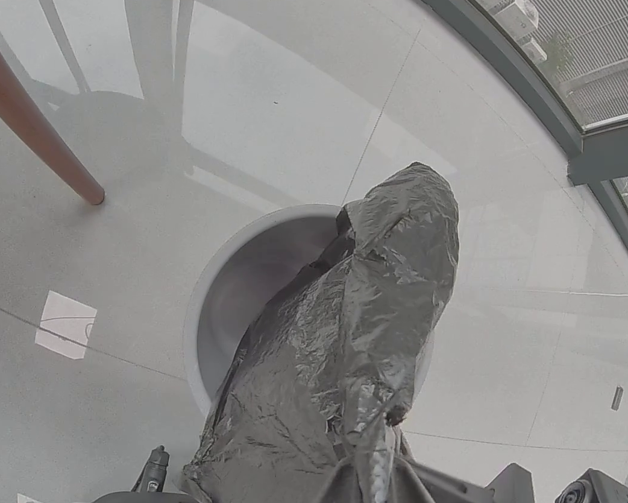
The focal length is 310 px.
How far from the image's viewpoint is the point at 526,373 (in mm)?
631

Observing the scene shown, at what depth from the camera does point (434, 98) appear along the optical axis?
582 mm

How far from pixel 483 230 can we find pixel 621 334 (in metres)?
1.034

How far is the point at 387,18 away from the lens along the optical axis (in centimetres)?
55.8

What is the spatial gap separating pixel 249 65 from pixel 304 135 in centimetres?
14.2

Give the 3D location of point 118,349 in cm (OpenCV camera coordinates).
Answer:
(-25.6, 11.7, 36.4)

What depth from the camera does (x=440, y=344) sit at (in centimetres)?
54.0

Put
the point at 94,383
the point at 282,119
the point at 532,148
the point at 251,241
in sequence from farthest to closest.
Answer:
the point at 532,148
the point at 282,119
the point at 94,383
the point at 251,241

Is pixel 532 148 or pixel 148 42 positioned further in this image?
pixel 532 148

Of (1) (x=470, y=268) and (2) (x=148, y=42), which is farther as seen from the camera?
(1) (x=470, y=268)

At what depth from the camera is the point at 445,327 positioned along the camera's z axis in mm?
549

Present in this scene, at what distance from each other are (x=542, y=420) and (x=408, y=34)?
1.036 metres

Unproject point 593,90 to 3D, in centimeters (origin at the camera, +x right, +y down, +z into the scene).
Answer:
(72.2, -47.1, 60.6)

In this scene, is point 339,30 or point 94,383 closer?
point 94,383

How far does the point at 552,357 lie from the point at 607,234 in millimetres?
582

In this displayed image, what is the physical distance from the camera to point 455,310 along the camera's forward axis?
0.563 metres

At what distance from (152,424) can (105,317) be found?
153 mm

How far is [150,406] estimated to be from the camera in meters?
0.365

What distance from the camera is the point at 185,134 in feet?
1.395

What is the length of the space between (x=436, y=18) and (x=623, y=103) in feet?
1.841

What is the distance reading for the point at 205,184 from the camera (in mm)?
430

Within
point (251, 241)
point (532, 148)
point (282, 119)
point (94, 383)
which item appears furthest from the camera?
point (532, 148)

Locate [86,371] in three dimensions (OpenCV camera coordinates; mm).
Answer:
(-298, 141, 343)
